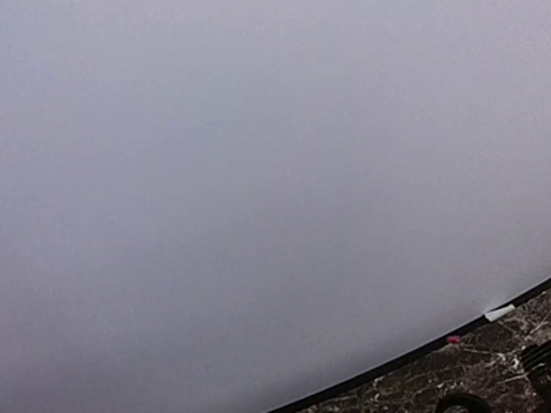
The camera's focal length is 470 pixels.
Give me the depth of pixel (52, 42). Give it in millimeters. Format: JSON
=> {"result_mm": 396}
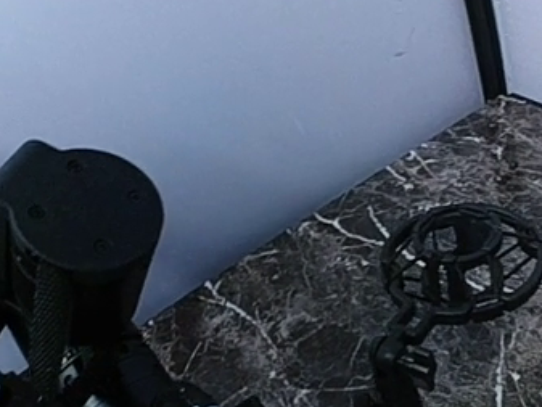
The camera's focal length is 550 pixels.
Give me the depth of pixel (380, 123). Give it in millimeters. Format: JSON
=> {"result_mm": 760}
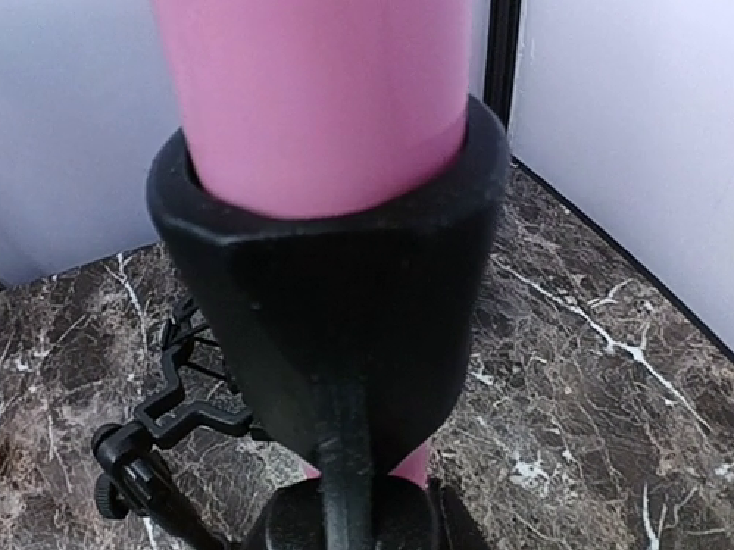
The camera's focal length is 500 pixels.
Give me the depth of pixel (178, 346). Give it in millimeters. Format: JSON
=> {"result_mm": 195}
